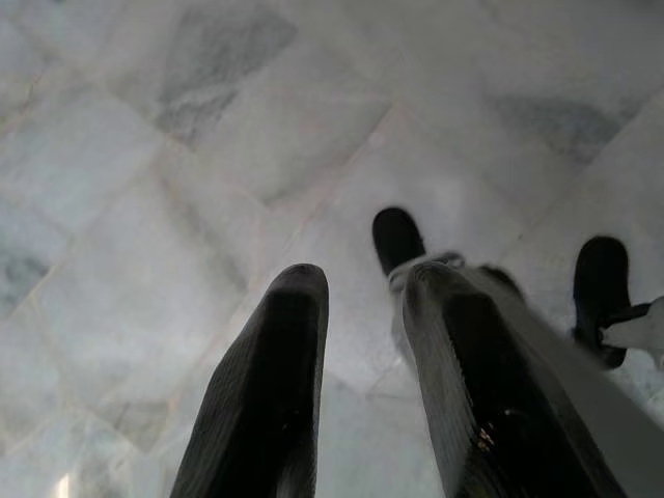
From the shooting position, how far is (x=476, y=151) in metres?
0.636

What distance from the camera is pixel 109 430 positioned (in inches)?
28.24

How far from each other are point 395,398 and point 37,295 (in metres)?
0.624

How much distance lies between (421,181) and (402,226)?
0.079 m

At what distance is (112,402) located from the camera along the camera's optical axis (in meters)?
0.712

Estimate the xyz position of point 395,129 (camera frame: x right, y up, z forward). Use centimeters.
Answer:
(9.1, 18.4, 64.1)

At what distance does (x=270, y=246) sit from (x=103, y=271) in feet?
0.940

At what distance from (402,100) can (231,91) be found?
266 millimetres

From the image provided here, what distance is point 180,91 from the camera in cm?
66.4

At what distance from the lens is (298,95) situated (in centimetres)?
65.0

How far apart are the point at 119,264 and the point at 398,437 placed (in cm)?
53.8

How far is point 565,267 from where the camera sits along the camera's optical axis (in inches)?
25.24

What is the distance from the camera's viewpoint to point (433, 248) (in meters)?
0.654

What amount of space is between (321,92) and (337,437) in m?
0.551

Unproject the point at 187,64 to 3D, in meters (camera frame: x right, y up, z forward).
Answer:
(-0.236, 0.293, 0.661)

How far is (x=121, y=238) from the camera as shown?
68.8 centimetres

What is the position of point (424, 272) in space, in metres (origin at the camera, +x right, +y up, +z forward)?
(0.019, -0.005, 0.092)

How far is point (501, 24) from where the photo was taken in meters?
0.619
